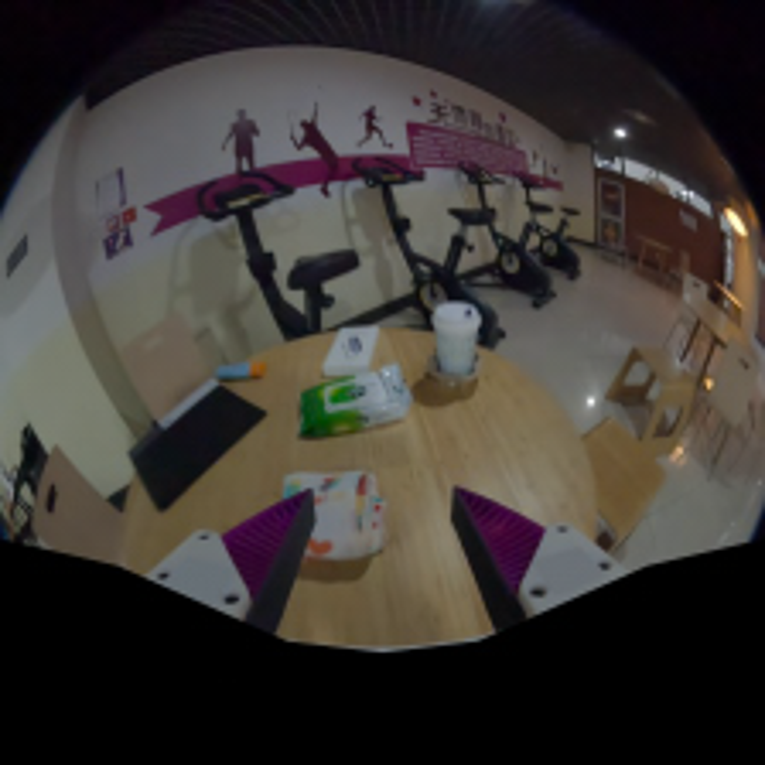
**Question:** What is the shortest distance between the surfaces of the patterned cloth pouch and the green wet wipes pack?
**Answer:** 0.108 m

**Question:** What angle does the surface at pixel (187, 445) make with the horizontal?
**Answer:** 4 degrees

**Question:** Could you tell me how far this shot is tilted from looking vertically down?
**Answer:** 53 degrees

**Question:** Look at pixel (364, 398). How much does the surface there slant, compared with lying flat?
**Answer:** 5 degrees

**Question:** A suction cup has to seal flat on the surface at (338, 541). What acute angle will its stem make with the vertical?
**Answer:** 26 degrees

